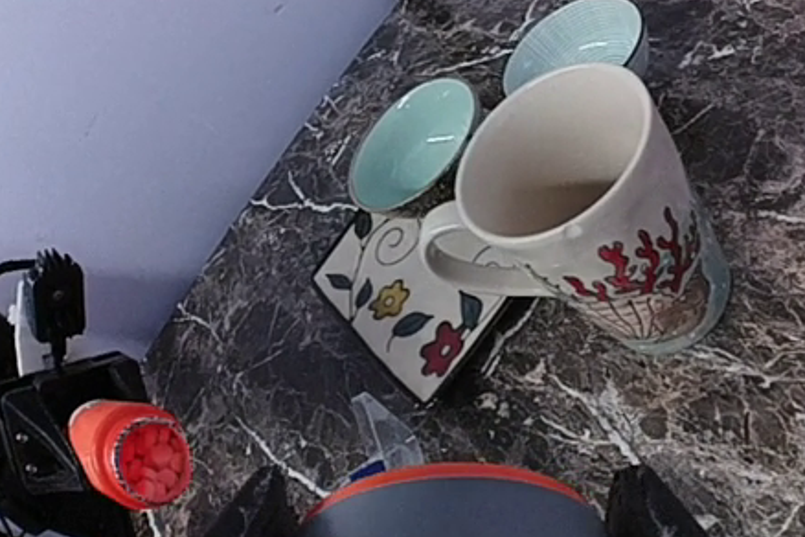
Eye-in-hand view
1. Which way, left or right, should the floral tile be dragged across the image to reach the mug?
Right.
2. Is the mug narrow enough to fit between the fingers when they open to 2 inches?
No.
